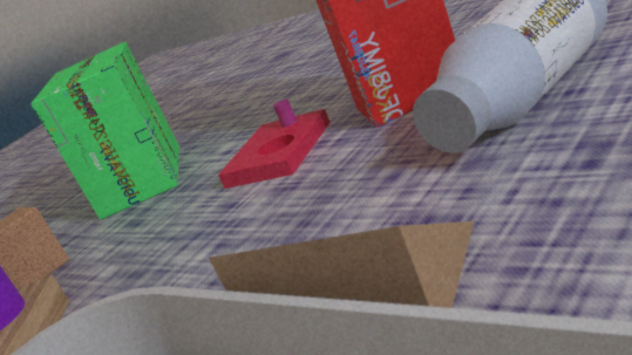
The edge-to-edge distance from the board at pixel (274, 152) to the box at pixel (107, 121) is 4.5 centimeters.
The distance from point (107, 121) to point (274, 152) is 10.4 centimeters.
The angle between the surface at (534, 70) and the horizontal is 87 deg.
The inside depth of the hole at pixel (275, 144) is 0.6 centimeters.
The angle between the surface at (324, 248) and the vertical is 0 deg.
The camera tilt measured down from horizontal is 22 deg.
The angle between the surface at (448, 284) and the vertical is 0 deg.
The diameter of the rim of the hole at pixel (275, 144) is 2.3 centimeters.
